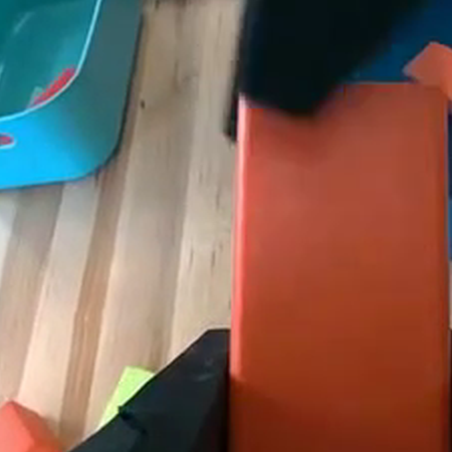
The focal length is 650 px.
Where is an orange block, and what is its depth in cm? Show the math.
Position in the image: (340, 302)
Edge pixels: (234, 307), (446, 307)
Apparent size = 446 - 234 = 212 px
Physical size ≈ 2.9 cm
Distance = focal length · physical size / apparent size = 650 · 2.9 / 212 = 8.9 cm
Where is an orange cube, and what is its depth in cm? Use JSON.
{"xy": [15, 444], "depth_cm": 31.2}
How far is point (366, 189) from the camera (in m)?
0.090
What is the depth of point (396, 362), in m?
0.086
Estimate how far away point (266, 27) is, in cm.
8.2
